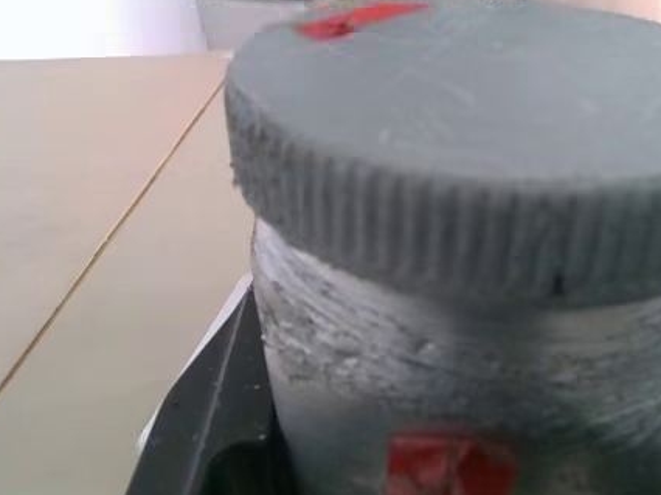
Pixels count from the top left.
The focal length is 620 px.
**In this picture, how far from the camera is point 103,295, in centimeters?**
34.7 cm from the camera.

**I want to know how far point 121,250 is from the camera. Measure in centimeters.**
Roughly 38.2 cm.

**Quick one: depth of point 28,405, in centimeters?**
Depth: 28.6 cm.

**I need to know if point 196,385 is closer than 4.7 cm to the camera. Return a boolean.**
False

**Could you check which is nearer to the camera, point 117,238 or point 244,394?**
point 244,394

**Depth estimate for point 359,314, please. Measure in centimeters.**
I'd say 5.4 cm.

